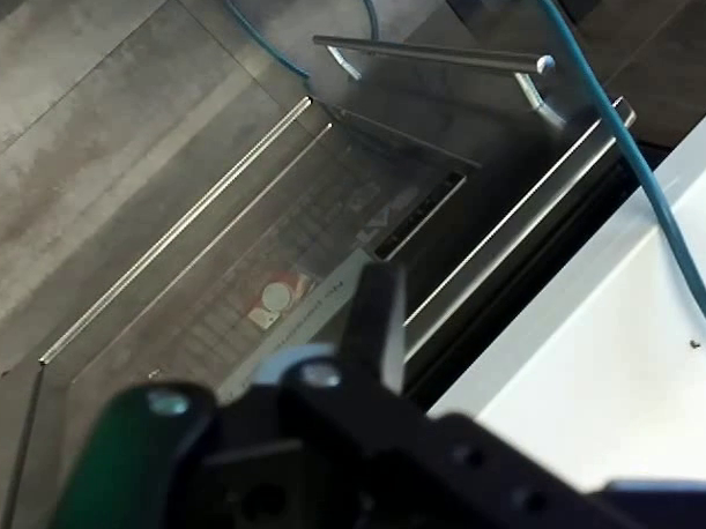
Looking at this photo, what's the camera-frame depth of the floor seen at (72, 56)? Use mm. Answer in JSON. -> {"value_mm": 1133}
